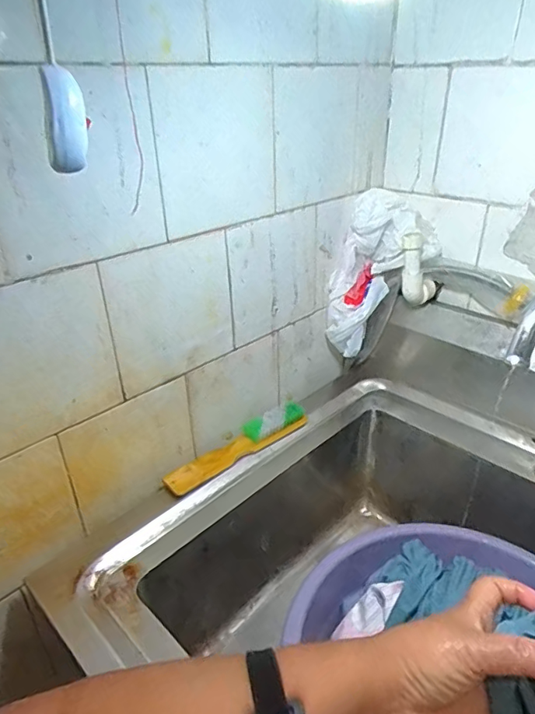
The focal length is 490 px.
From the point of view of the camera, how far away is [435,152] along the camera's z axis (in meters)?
0.640

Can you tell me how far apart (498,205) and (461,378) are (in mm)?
230

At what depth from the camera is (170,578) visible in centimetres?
50.6

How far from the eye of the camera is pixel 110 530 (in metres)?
0.533

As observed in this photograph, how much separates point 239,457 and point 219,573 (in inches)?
5.32

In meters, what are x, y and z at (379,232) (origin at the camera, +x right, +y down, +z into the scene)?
(0.151, -0.168, 0.656)

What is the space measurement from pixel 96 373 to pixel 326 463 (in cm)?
34.7

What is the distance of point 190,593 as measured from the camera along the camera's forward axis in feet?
1.780

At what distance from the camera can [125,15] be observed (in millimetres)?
379

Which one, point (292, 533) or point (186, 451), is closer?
point (186, 451)

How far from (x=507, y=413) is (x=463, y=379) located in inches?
2.85

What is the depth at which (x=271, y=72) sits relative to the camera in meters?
0.499

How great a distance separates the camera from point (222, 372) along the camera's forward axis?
592 mm

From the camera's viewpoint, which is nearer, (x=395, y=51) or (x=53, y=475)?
(x=53, y=475)

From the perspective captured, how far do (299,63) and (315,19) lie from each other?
55 millimetres

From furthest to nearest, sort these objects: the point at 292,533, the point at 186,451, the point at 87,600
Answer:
the point at 292,533 > the point at 186,451 > the point at 87,600

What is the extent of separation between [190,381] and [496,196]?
441mm

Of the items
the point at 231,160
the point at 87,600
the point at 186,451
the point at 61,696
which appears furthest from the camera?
the point at 186,451

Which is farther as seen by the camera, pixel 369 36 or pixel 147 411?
pixel 369 36

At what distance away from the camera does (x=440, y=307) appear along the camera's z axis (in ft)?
2.299

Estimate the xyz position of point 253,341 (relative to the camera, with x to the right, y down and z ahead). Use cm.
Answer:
(-1.7, -1.9, 61.3)

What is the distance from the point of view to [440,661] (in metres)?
0.297

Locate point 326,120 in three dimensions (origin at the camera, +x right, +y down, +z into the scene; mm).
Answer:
(72, -285, 587)
